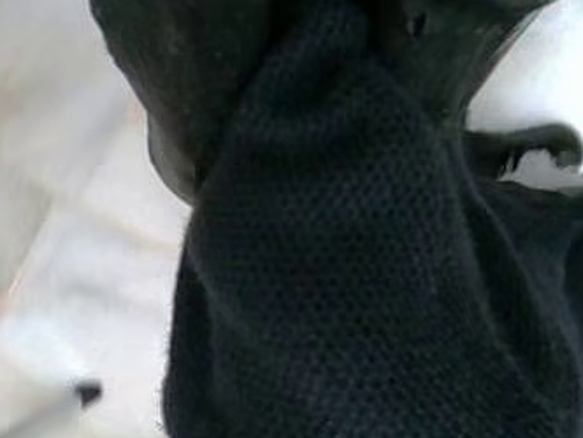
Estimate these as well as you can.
Which is nearer in depth, the spot at pixel 273,421 or the spot at pixel 102,190?
The spot at pixel 273,421.
Depth estimate for the spot at pixel 14,240, please. In inches, please.
Approximately 33.1 in.
I want to know how far the spot at pixel 2,173 is from the camera. In inches, please.
Approximately 32.0 in.
Camera distance of the spot at pixel 116,118? In inches, please.
Approximately 31.3 in.
What's the z-distance of the spot at pixel 552,136 from the camera? In inches, please.
Approximately 28.2 in.
What's the camera's distance to the spot at pixel 100,329? In inches, please.
Approximately 35.0 in.
The spot at pixel 102,190 is how far from the spot at pixel 273,421? In inches, please.
Approximately 31.5 in.
